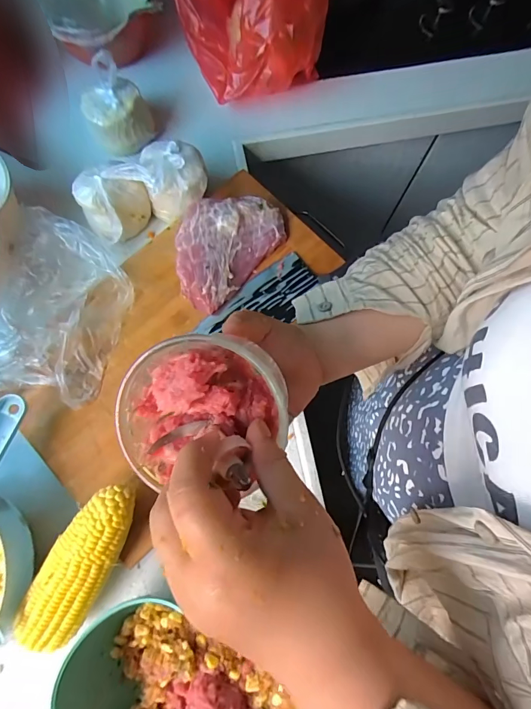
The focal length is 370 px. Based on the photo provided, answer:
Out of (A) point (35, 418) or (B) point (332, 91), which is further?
(B) point (332, 91)

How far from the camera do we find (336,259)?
0.502m

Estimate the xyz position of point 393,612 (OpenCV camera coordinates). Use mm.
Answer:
(93, 188, 272)

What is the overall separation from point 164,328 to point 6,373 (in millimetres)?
189

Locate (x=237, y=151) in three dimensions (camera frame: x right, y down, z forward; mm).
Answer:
(-44, -316, 583)

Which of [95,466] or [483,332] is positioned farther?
[95,466]

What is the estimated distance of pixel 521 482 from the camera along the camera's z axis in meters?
0.181

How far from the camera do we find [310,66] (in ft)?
1.865

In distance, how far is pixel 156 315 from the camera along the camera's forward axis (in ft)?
1.608

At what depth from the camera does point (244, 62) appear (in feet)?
1.704

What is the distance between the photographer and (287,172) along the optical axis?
2.220 ft

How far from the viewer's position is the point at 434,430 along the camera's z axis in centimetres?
31.1

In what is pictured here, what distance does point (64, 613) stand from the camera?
1.213 ft

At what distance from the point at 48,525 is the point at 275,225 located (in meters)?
0.476

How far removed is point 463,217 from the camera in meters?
0.287

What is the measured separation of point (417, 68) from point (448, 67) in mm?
55

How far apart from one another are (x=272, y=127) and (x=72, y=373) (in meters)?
0.463

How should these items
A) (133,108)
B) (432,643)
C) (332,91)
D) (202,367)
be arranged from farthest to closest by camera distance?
1. (332,91)
2. (133,108)
3. (432,643)
4. (202,367)

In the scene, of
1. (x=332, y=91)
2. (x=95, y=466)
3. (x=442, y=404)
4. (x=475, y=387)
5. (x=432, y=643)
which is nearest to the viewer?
(x=475, y=387)

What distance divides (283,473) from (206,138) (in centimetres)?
56.8

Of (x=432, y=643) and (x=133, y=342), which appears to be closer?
(x=432, y=643)

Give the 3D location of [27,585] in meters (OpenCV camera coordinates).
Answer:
(-0.249, 0.241, 0.390)

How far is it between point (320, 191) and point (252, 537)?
0.761 metres
